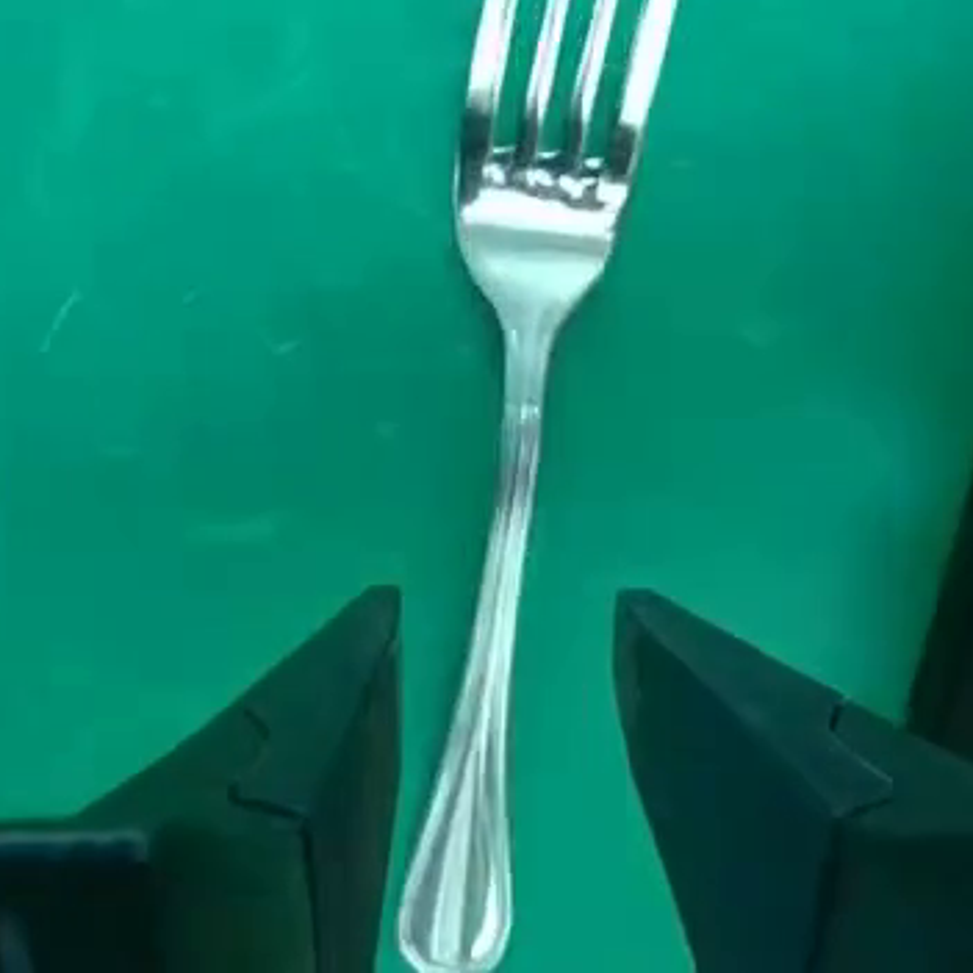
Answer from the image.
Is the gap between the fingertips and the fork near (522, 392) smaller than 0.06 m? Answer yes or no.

yes

